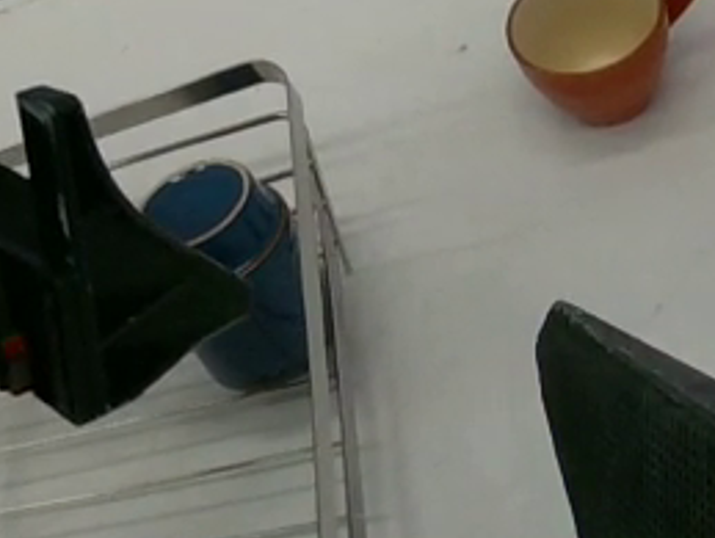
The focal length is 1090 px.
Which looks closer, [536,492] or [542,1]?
[536,492]

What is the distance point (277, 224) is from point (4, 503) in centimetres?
20.9

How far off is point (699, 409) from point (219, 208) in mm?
316

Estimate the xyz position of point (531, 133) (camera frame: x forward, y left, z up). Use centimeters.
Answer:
(51.2, -7.9, 6.3)

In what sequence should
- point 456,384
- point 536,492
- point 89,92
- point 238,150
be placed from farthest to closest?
point 89,92, point 238,150, point 456,384, point 536,492

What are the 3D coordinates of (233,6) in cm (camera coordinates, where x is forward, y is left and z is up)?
(63.4, 7.4, 15.6)

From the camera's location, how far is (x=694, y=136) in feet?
1.579

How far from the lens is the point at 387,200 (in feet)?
1.710

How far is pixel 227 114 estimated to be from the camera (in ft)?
1.937

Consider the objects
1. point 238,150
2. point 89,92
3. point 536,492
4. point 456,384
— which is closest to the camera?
point 536,492

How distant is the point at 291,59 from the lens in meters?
0.593

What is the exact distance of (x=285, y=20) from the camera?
612mm

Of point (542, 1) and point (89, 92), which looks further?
point (89, 92)

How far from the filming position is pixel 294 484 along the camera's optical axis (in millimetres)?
464

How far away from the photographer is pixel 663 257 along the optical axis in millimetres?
459

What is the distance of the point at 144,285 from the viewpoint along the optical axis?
339 mm

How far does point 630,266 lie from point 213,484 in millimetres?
198

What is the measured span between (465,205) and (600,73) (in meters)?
0.089

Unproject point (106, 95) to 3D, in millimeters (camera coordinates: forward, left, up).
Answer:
(634, 151, 104)

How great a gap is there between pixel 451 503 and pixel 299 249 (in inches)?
4.50

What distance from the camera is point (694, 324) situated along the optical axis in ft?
1.442

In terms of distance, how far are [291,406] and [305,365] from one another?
0.040 m
